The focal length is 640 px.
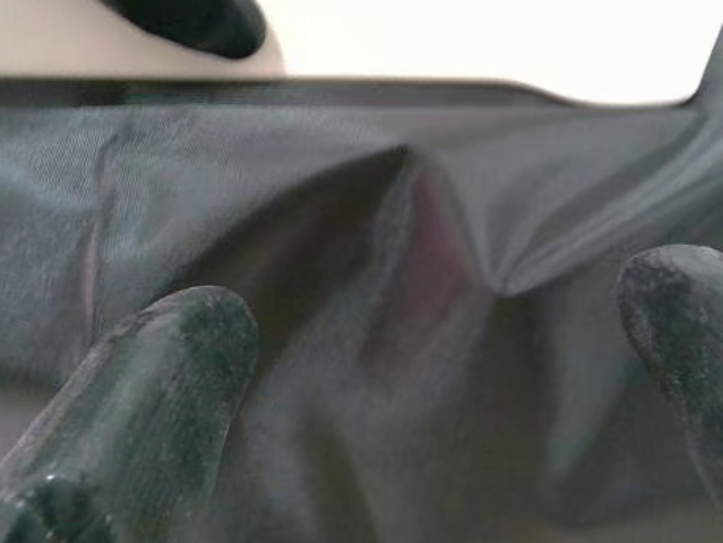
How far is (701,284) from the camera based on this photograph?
0.255 ft

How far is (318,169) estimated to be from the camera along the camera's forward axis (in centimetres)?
17.5

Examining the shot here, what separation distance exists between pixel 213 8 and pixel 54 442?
122 millimetres

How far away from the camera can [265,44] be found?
17.7 centimetres

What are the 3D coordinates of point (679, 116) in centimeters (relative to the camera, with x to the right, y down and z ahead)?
(9.9, -4.8, 19.1)

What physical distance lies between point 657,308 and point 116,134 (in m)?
0.151

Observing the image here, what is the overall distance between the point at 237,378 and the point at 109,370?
0.026 meters

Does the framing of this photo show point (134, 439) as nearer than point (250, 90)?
Yes

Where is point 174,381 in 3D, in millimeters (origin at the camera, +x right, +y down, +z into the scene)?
(-22, 13, 75)

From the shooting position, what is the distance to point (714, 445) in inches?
2.81

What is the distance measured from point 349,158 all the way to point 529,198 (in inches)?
2.10

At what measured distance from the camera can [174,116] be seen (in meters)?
0.181

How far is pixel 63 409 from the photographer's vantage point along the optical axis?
0.068 meters

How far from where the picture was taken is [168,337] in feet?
0.261

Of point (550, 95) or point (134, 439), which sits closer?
point (134, 439)

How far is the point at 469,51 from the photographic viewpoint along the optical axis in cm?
18.4

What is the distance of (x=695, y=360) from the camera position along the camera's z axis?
7.6 centimetres

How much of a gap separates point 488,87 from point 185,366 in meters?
0.145

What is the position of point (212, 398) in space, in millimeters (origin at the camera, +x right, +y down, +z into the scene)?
(-19, 17, 85)

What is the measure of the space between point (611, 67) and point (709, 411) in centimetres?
14.1
